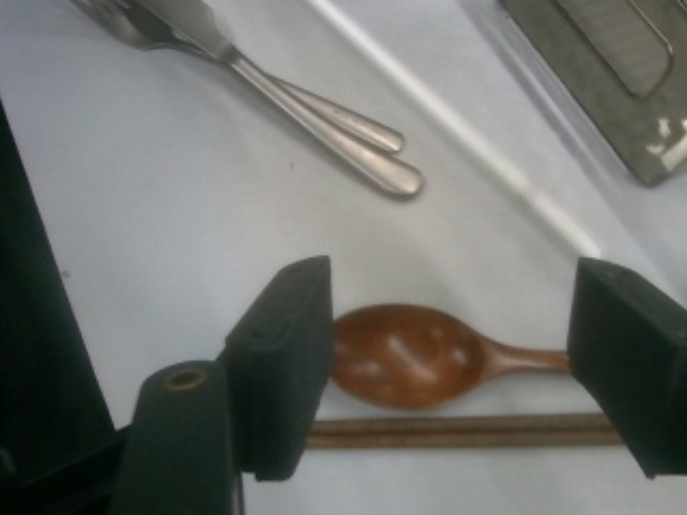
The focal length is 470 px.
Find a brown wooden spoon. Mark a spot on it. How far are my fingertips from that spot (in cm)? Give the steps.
Where the fingertips would meet: pixel (446, 285), depth ≈ 11.2 cm
Brown wooden spoon: pixel (406, 357), depth ≈ 17.7 cm
Forward = object depth - fingertip depth = 17.7 - 11.2 = 6.5 cm
Right of the fingertips ≈ -1.0 cm
Down from the fingertips ≈ 3.1 cm
Total distance = sqrt(forward^2 + right^2 + down^2) = sqrt(6.5^2 + (-1.0)^2 + 3.1^2) = 7.3 cm
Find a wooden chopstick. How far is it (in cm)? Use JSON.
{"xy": [460, 430], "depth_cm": 18.4}
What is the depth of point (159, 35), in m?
0.231
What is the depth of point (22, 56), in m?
0.220
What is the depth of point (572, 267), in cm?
22.3
